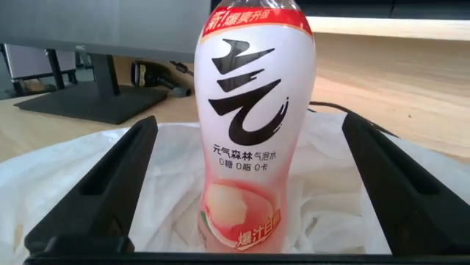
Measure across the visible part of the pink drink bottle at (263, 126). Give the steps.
Actual size ≈ 5.5 cm
Endpoints: (200, 126), (300, 126)
Size in the image = 300 − 200 = 100 px
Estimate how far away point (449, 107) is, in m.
0.336
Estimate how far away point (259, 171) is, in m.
0.134
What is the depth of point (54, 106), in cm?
44.1
